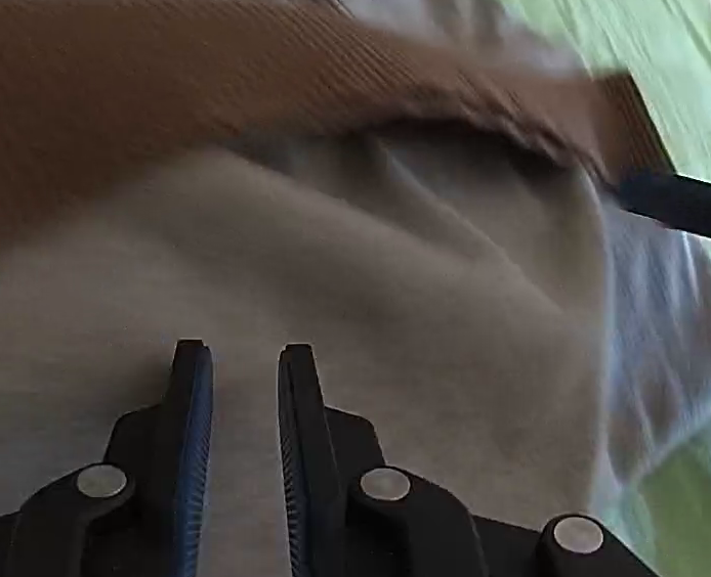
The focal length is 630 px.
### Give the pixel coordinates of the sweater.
76,290

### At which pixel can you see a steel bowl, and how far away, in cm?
not in view

